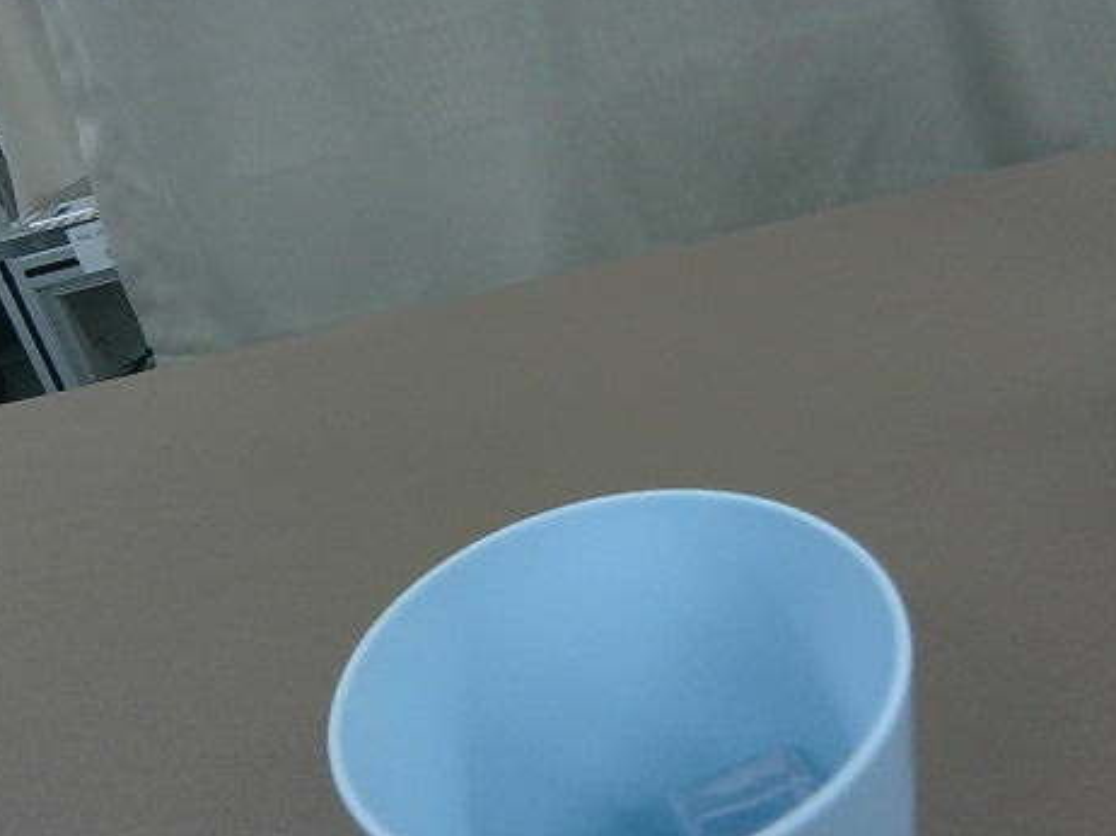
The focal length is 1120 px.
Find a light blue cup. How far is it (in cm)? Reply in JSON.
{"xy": [629, 721], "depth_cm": 19.0}
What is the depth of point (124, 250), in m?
1.158
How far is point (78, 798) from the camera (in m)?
0.282
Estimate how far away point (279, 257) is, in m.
1.150
